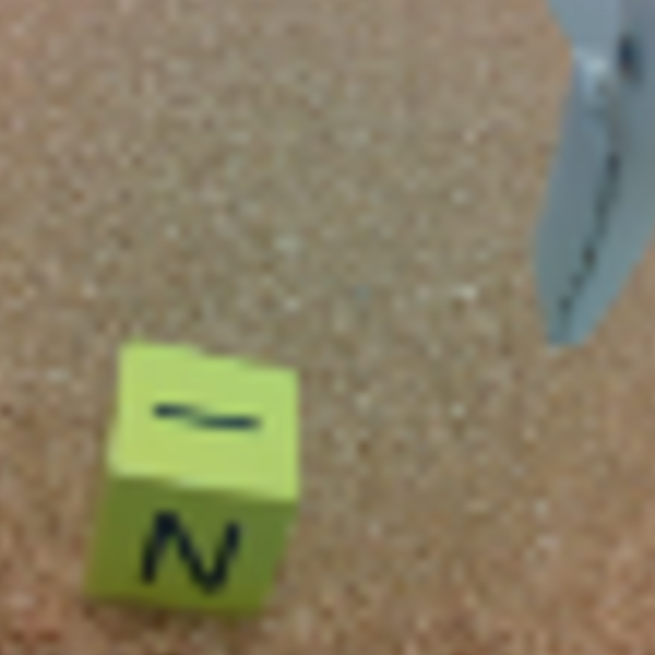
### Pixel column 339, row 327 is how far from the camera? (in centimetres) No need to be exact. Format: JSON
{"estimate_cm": 32}

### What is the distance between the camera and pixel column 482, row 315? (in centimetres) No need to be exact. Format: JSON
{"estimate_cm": 34}

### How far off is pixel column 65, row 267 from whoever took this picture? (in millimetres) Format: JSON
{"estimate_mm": 307}

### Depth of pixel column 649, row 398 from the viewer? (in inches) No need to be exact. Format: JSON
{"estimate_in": 13}

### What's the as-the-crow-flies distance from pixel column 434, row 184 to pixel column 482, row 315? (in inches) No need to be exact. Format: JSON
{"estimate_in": 2}

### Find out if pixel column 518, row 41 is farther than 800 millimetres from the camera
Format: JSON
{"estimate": false}

